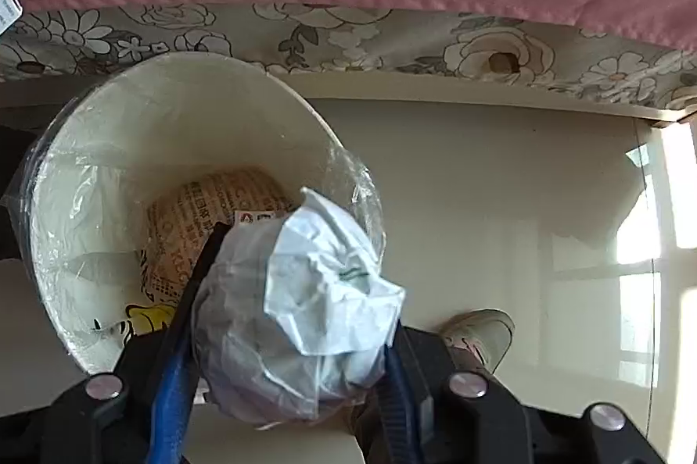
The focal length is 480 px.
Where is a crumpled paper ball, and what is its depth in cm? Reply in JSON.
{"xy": [299, 310], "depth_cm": 8.3}
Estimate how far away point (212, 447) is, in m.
0.546
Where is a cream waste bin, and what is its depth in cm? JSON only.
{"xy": [100, 137], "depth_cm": 37.9}
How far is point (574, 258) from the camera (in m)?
0.604
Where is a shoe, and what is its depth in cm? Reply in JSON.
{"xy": [483, 332], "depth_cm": 53.5}
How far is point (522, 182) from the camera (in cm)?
62.5
